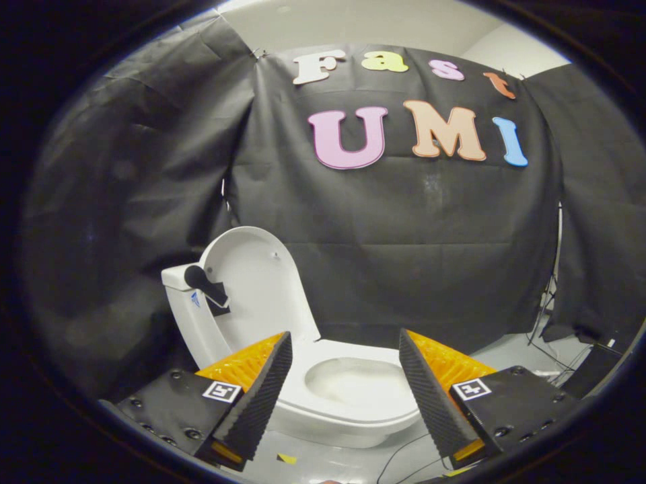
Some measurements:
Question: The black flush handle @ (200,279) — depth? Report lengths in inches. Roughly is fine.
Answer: 14 in

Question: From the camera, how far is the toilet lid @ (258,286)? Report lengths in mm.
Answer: 560 mm

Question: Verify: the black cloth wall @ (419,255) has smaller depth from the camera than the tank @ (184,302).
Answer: no

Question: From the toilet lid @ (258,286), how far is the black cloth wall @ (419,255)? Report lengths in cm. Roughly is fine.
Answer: 57 cm

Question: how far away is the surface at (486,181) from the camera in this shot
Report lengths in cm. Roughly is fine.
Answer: 66 cm

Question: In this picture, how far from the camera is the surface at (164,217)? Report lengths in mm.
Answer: 528 mm

